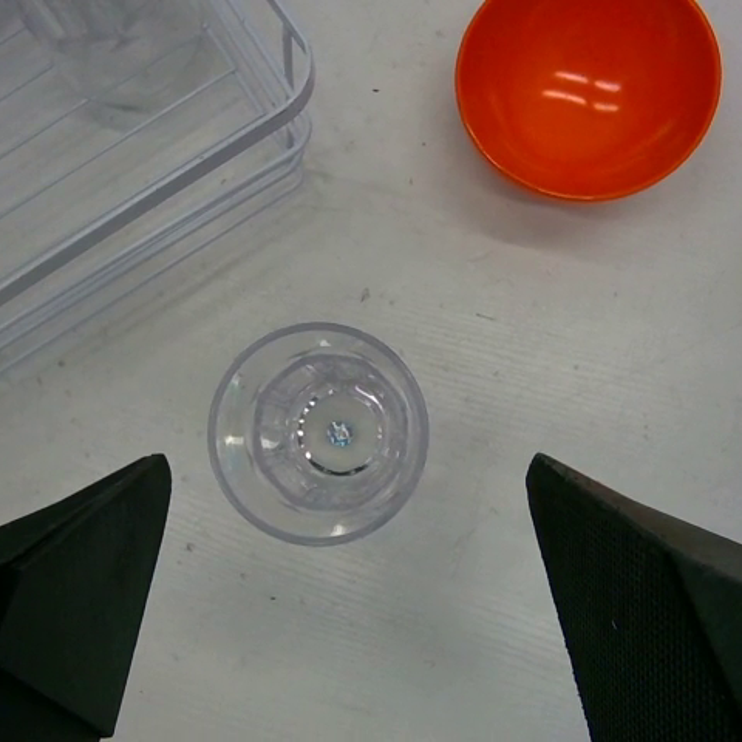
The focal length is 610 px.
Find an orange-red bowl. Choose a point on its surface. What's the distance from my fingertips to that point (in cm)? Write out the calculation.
Where the fingertips would meet: at (343, 454), depth ≈ 14.9 cm
Orange-red bowl: at (589, 96), depth ≈ 29.1 cm
Ahead = object depth − fingertip depth = 29.1 − 14.9 = 14.2 cm
Right of the fingertips ≈ 11.8 cm
Down from the fingertips ≈ -15.5 cm
Straight-line distance = √(ahead² + right² + down²) = √(14.2² + 11.8² + (-15.5)²) = 24.1 cm
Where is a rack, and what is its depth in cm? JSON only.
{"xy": [13, 204], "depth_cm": 34.3}
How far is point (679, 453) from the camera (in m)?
0.297
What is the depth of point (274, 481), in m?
0.314
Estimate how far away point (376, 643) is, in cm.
30.3
